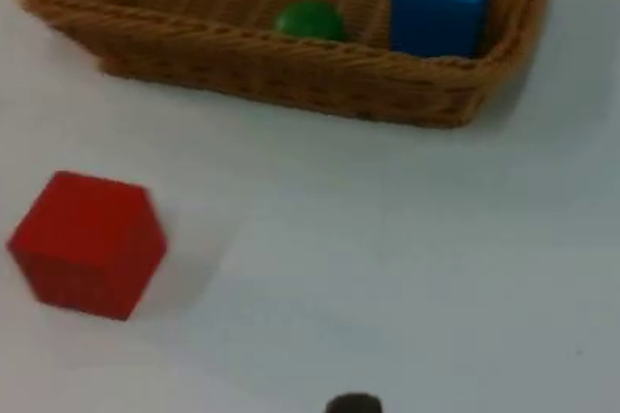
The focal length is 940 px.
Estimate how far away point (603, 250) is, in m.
0.484
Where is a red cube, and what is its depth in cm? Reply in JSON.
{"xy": [87, 247], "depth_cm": 43.2}
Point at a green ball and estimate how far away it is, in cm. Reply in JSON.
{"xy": [311, 17], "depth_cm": 53.1}
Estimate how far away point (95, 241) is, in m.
0.433
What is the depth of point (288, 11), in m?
0.537
